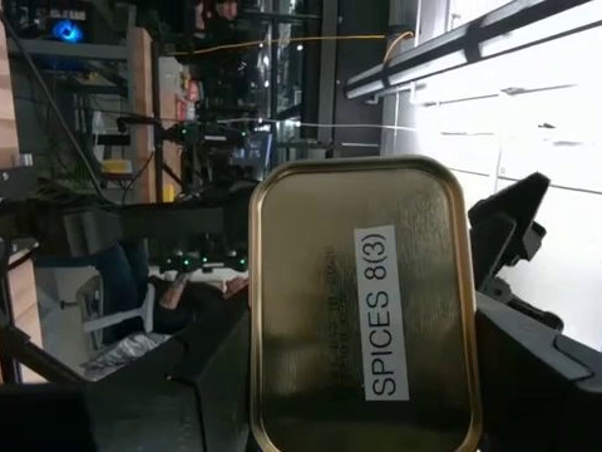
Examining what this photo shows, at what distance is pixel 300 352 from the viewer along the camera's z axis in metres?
0.086

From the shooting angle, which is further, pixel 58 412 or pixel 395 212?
pixel 395 212

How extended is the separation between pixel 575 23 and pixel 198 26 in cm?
385.0

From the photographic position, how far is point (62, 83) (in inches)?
94.71

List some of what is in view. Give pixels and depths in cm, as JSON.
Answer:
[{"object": "tin", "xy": [363, 308], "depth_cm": 8.7}]

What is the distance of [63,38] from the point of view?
83.19 inches

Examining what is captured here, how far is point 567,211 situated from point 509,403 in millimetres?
2931

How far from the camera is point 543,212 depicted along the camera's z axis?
268.8 cm

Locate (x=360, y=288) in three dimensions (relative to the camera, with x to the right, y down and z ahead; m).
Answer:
(0.013, 0.014, 0.088)

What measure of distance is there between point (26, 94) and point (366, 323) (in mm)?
2511

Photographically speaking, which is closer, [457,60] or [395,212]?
[395,212]

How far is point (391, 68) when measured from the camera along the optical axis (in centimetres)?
325.8

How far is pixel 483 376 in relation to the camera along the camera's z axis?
0.081 meters

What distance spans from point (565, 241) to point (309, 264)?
2.954 m

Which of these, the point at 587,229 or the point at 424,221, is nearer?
the point at 424,221

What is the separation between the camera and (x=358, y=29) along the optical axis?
16.130 feet

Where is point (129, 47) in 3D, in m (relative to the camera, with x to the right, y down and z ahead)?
(-0.705, -0.737, 1.705)

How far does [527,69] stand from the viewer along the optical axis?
2.790 m
